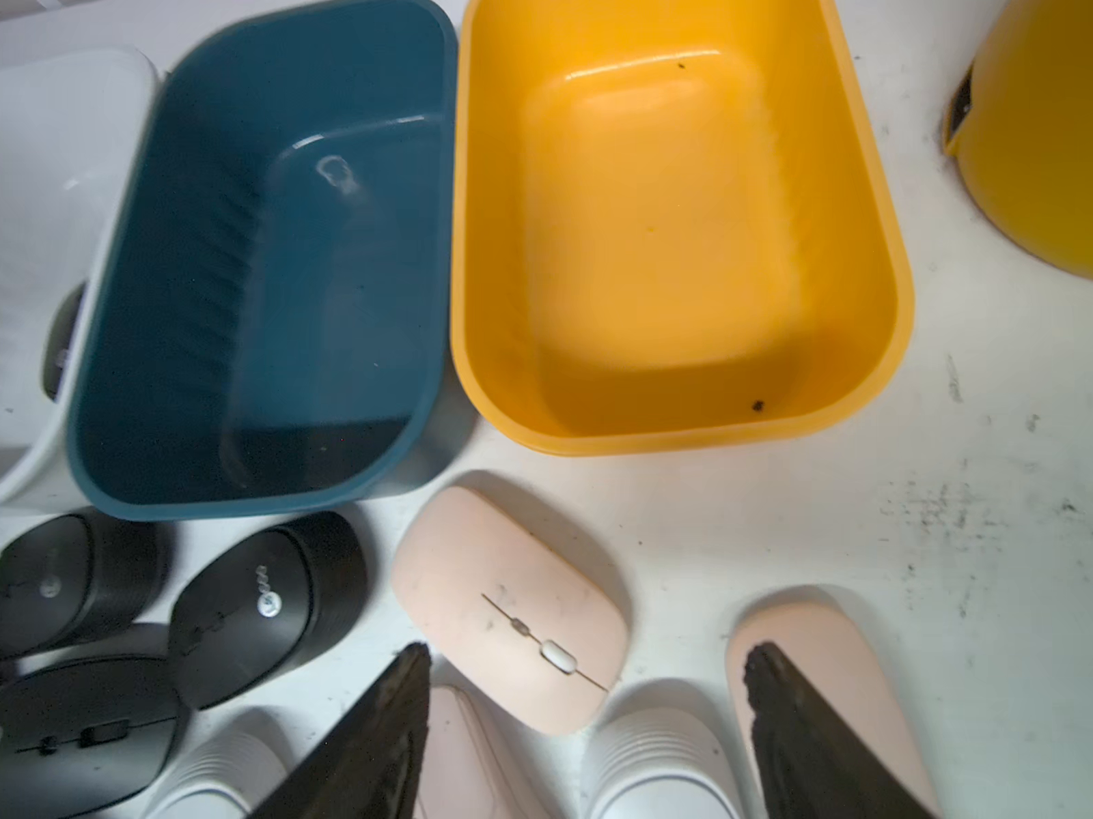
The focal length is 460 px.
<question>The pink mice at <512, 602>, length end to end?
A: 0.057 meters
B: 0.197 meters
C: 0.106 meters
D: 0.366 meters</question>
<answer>C</answer>
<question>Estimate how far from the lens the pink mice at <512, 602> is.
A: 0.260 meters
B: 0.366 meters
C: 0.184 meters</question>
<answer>C</answer>
